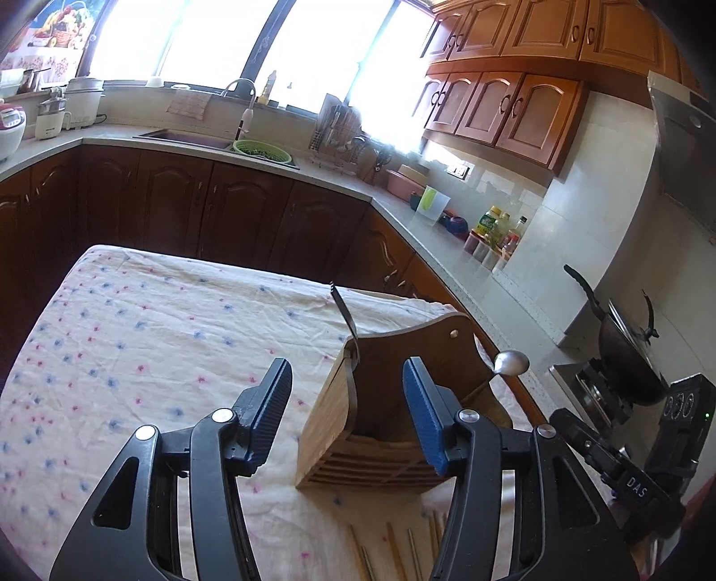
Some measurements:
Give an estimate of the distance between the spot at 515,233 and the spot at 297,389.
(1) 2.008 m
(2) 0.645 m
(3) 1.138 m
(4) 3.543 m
3
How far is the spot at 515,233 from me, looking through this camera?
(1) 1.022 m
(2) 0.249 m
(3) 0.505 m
1
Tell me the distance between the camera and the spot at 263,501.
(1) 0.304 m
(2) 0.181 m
2
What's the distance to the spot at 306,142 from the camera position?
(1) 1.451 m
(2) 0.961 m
1
